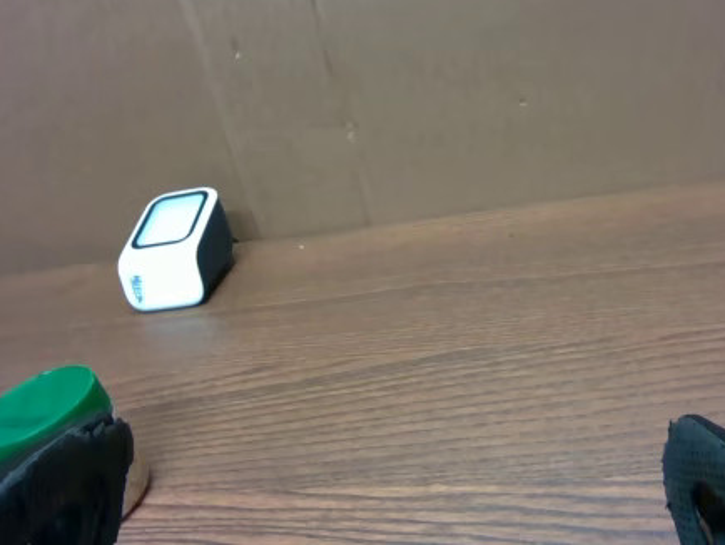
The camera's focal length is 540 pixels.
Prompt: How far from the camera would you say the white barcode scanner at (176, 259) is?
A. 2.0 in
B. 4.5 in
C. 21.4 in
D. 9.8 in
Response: C

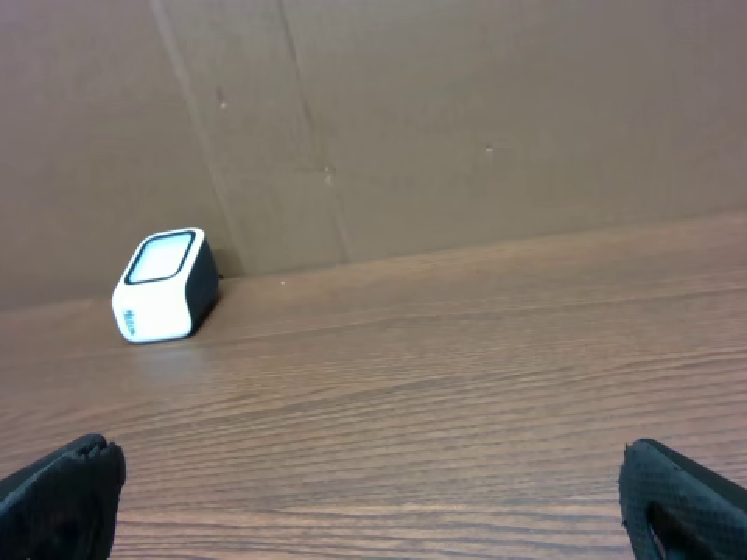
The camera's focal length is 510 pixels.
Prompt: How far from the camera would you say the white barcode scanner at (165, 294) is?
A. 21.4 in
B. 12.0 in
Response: A

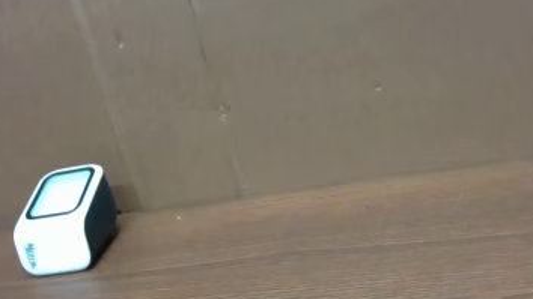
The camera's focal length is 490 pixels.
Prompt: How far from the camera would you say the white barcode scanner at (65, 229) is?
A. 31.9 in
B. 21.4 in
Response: B

